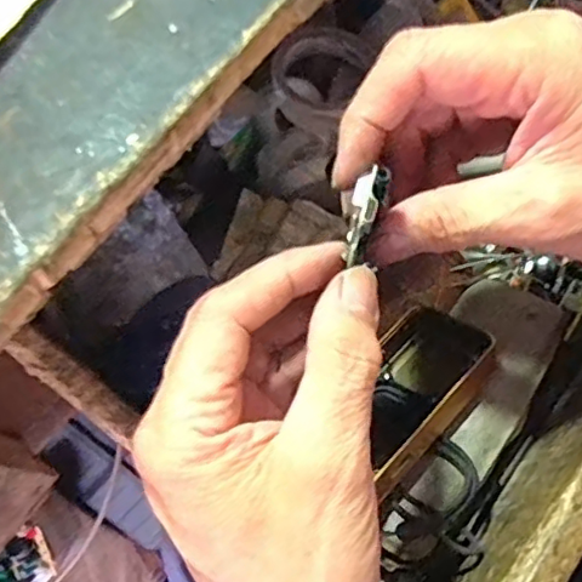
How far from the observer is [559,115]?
216mm

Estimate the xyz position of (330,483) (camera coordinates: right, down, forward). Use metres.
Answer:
(0.011, 0.055, 0.192)

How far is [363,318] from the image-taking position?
21.2 cm

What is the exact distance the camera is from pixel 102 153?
210 mm

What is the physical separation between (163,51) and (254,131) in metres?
0.163

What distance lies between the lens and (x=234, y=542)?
191 millimetres

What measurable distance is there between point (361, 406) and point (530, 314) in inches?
7.27

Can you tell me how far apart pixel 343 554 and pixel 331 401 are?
0.144 feet

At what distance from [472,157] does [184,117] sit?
0.402ft

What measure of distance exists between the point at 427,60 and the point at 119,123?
0.320ft

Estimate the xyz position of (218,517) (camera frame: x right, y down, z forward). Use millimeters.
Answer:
(-21, 65, 192)

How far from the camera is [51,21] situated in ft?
0.743

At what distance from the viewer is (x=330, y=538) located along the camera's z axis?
0.191m

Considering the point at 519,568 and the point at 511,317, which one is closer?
the point at 519,568

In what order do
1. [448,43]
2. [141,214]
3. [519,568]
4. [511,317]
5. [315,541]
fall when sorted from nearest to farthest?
1. [315,541]
2. [448,43]
3. [519,568]
4. [141,214]
5. [511,317]

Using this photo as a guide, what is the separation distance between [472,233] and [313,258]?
5.8 centimetres

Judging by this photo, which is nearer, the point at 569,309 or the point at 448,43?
the point at 448,43

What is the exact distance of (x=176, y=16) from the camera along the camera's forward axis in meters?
0.226

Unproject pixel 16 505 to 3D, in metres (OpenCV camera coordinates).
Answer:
(-0.140, 0.110, 0.341)

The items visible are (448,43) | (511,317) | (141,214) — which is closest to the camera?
(448,43)

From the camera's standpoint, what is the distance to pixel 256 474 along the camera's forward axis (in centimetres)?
19.8

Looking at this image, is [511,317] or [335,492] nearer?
[335,492]

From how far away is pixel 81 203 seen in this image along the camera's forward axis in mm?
203
